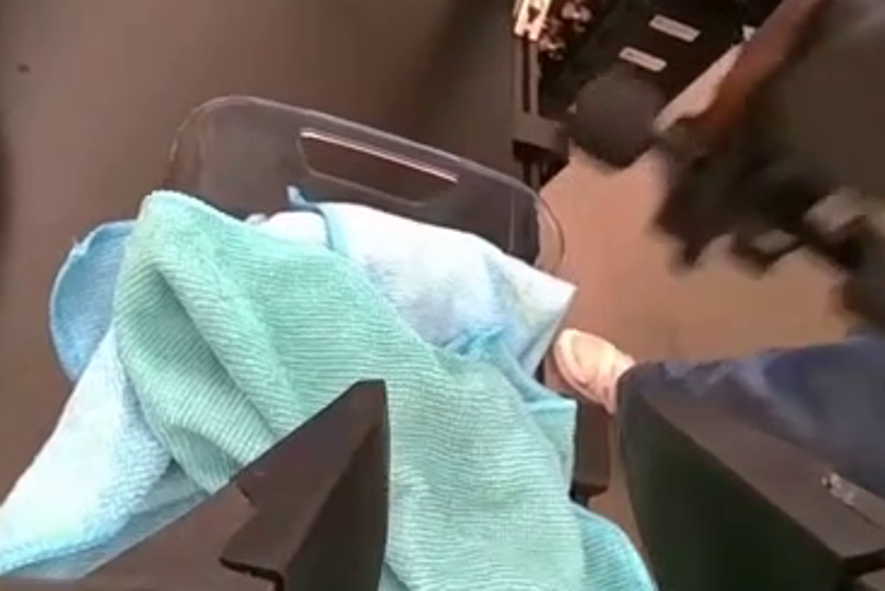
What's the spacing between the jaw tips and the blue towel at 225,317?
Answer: I estimate 0.140 m.
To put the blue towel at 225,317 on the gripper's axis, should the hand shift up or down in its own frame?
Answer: It's down in the gripper's frame.
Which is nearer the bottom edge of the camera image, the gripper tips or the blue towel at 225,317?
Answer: The gripper tips are nearer the bottom of the camera image than the blue towel at 225,317.
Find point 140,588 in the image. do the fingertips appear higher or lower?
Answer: The fingertips are higher in the image.
